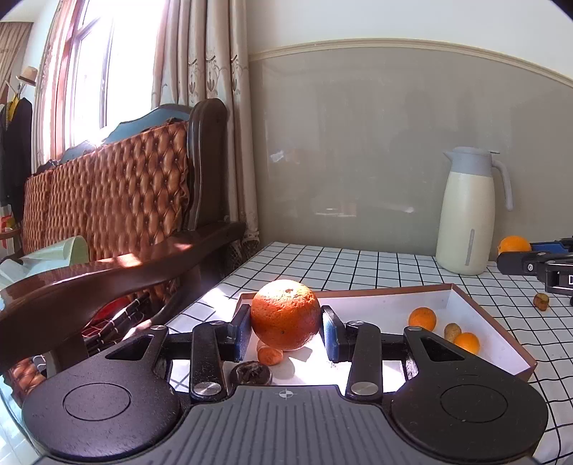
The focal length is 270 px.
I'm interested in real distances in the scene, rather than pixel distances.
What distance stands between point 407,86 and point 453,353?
2.206ft

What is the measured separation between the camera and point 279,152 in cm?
69.1

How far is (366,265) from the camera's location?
56.3 cm

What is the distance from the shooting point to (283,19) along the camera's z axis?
1.876 ft

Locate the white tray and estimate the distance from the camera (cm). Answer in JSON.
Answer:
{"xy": [484, 318], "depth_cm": 27.3}

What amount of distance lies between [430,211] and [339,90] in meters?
0.38

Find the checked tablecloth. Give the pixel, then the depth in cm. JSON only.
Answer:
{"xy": [322, 265], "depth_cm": 57.5}

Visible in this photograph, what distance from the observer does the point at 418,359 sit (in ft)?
0.23

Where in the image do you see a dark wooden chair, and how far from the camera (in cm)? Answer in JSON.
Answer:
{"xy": [143, 250], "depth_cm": 46.5}

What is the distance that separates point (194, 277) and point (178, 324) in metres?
0.24

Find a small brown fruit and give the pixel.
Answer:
[541, 300]

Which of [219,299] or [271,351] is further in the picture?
[219,299]

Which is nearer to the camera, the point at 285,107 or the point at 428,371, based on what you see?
the point at 428,371

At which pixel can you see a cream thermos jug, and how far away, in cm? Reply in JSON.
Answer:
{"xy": [466, 215], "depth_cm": 45.1}

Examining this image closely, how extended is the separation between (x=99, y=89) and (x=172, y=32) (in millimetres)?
774

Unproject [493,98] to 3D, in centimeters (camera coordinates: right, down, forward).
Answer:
(52.3, -37.7, 44.3)

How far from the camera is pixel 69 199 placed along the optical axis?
0.80 meters

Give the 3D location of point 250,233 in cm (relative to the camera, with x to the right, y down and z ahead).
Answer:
(-10.0, -4.0, 74.5)

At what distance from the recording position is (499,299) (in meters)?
0.38

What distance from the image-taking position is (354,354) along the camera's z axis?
79 millimetres

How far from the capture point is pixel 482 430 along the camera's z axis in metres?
0.04

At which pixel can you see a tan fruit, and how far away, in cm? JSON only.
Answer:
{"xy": [452, 331], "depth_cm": 28.3}
